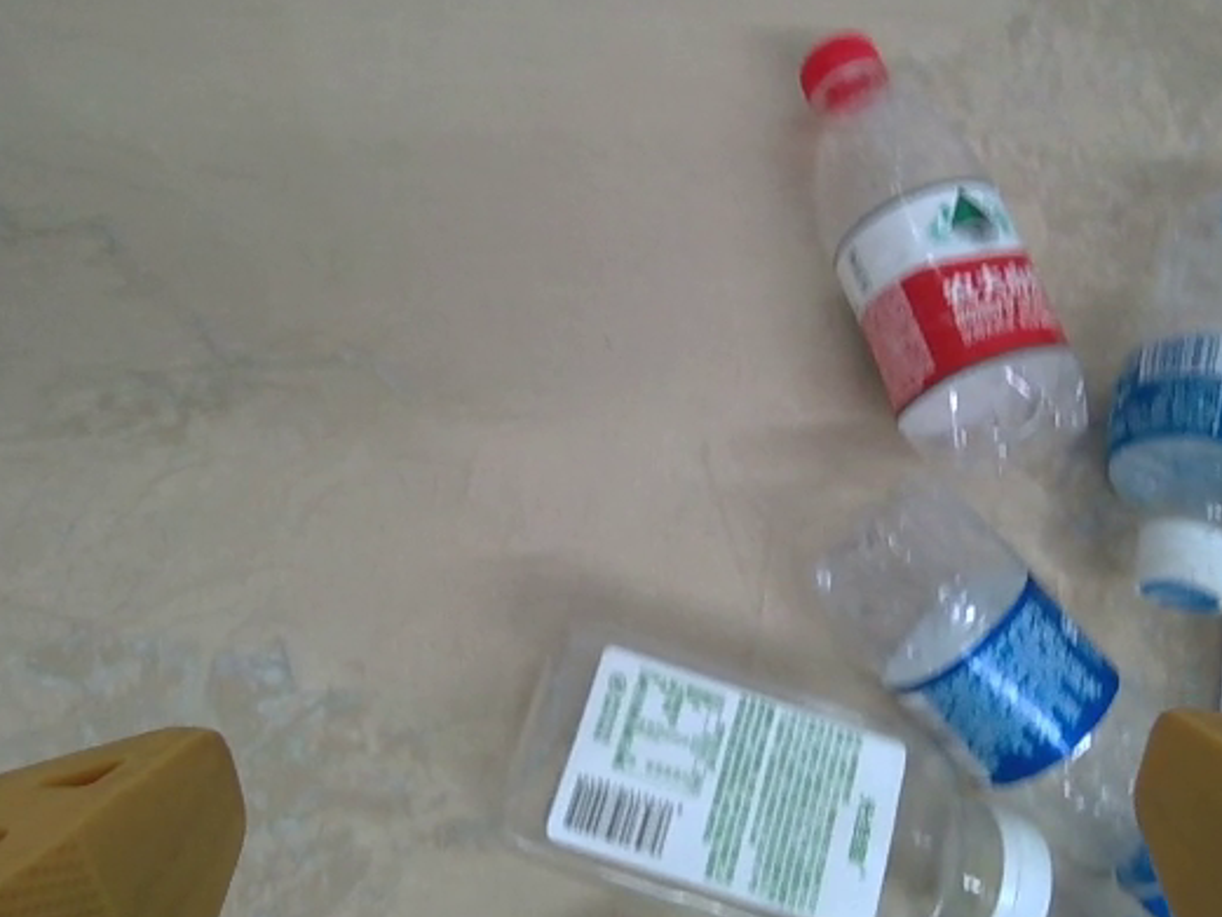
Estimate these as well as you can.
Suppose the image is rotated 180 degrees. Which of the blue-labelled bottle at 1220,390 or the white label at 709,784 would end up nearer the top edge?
the white label

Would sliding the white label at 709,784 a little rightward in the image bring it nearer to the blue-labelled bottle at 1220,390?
yes

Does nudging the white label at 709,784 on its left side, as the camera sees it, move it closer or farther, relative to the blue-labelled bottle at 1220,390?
closer

